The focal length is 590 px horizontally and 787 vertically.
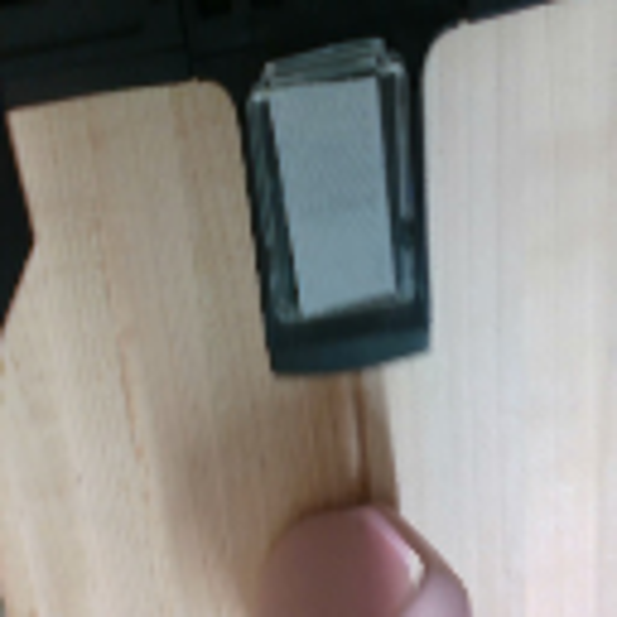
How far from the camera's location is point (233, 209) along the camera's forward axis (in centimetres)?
26.1

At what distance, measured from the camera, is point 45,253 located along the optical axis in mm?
270

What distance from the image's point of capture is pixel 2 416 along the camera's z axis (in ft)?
0.955

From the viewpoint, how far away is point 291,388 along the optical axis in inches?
11.14

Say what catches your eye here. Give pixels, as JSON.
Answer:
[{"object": "handle", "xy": [339, 204]}]
